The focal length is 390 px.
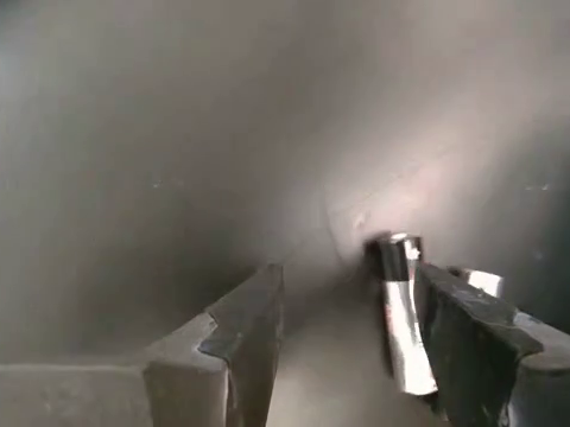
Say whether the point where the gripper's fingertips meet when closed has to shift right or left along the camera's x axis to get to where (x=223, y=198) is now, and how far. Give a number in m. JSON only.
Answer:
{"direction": "left", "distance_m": 0.038}

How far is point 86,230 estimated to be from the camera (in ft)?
0.408

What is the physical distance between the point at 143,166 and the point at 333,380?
9.5 centimetres

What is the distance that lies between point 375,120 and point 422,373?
8.9 cm

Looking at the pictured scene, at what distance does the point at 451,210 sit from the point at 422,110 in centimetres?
3.9

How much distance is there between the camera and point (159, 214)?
0.127 meters

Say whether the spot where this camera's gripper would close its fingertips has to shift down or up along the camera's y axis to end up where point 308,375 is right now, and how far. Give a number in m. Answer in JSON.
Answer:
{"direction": "down", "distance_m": 0.036}

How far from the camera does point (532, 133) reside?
14.5cm

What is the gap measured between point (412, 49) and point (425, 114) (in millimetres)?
25

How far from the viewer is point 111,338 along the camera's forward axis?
0.123m

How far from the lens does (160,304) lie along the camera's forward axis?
4.91 inches

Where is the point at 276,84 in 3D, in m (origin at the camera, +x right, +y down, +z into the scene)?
(-0.003, -0.045, 0.134)

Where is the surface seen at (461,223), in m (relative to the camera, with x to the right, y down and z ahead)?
(0.066, 0.004, 0.138)

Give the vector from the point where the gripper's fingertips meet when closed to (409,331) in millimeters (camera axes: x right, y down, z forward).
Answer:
(24, 20, 16)

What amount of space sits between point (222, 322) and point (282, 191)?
69 millimetres

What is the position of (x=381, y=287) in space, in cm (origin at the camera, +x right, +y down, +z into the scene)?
(3.4, 2.6, 13.2)

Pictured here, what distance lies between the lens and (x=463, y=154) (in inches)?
5.52

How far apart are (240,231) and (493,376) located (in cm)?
8.6

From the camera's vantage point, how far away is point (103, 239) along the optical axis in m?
0.125

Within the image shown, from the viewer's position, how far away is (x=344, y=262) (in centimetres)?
13.2

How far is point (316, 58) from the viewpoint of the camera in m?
0.137

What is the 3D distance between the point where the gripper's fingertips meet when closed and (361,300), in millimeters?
28
